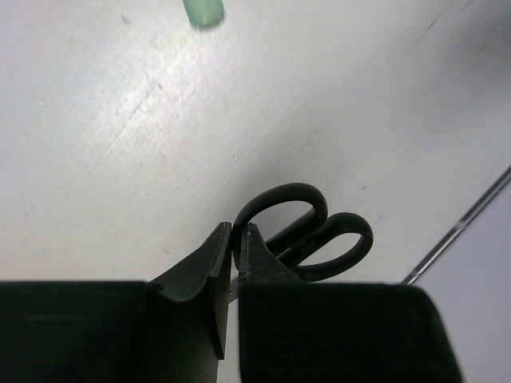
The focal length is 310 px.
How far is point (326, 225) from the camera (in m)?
0.139
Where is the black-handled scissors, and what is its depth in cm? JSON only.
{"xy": [314, 229], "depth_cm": 13.8}
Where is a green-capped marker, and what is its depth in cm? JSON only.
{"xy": [204, 12], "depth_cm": 23.8}
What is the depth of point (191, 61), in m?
0.246
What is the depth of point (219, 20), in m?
0.242
